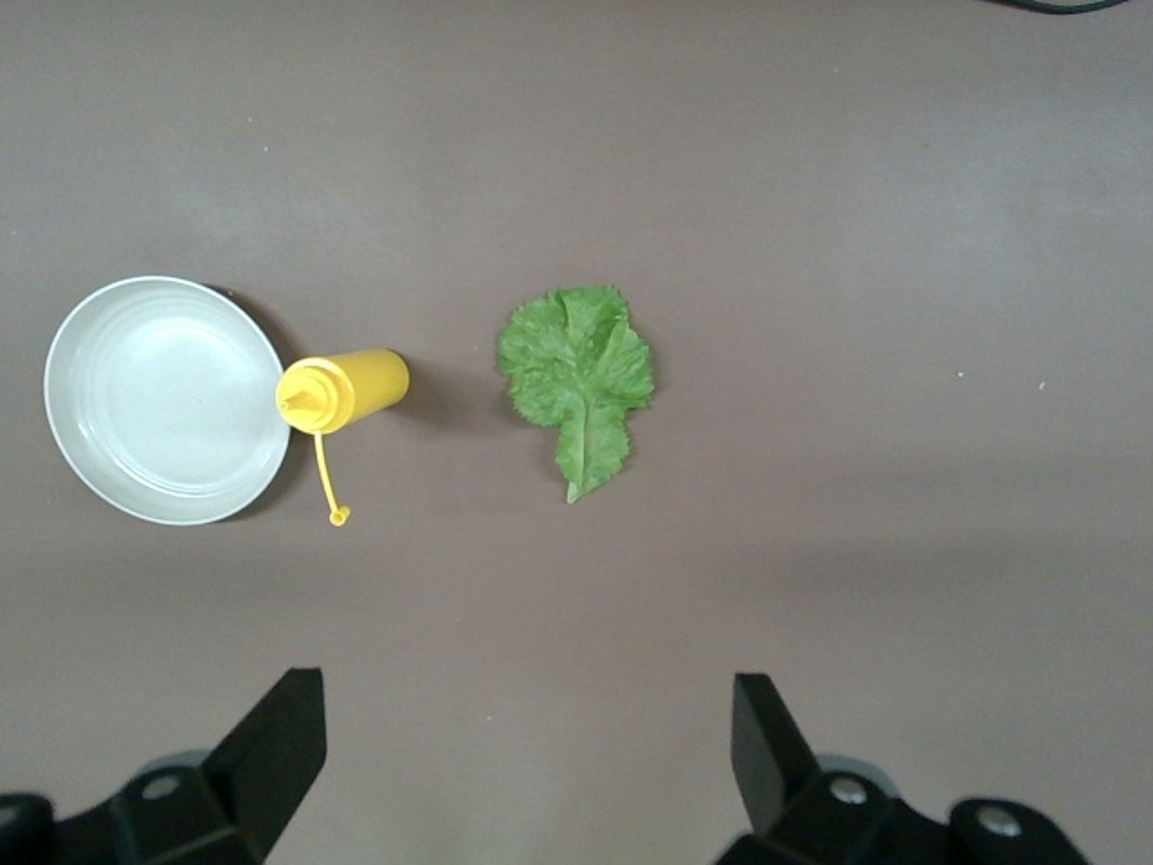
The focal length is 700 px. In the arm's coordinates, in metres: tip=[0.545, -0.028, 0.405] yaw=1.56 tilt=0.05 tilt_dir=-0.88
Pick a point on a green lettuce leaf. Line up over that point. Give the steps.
Green lettuce leaf: pixel (573, 361)
Where the gripper would land: (583, 437)
Offset right in the picture ≈ -0.007 m
Offset up in the picture ≈ 0.059 m
Picture right, in the arm's axes = (cos(yaw), sin(yaw)) = (cos(1.56), sin(1.56)) = (0.011, 1.000)
Picture up, in the arm's axes = (-sin(yaw), cos(yaw)) = (-1.000, 0.011)
Move = offset right * picture right + offset up * picture up = -0.007 * (0.011, 1.000) + 0.059 * (-1.000, 0.011) = (-0.059, -0.006) m
Target = tip + move = (0.545, -0.028) + (-0.059, -0.006) = (0.486, -0.034) m
Length of the move = sqrt((-0.059)^2 + (-0.006)^2) = 0.059 m
Lined up before moving (within 0.02 m)? 0.059 >= 0.02, so no
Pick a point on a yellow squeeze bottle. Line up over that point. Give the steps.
Yellow squeeze bottle: pixel (326, 395)
Where the gripper would land: (583, 437)
Offset right in the picture ≈ -0.148 m
Offset up in the picture ≈ 0.045 m
Picture right, in the arm's axes = (cos(yaw), sin(yaw)) = (cos(1.56), sin(1.56)) = (0.011, 1.000)
Picture up, in the arm's axes = (-sin(yaw), cos(yaw)) = (-1.000, 0.011)
Move = offset right * picture right + offset up * picture up = -0.148 * (0.011, 1.000) + 0.045 * (-1.000, 0.011) = (-0.047, -0.148) m
Target = tip + move = (0.545, -0.028) + (-0.047, -0.148) = (0.498, -0.176) m
Length of the move = sqrt((-0.047)^2 + (-0.148)^2) = 0.155 m
Lined up before moving (within 0.02 m)? 0.155 >= 0.02, so no
